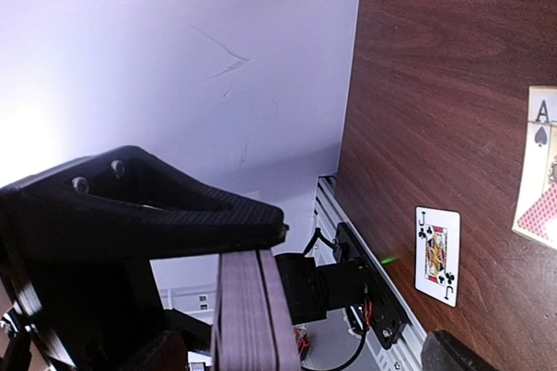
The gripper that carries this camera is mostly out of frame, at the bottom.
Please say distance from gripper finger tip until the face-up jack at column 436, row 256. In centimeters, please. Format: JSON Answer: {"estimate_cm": 22}
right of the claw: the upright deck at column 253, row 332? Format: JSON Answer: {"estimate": false}
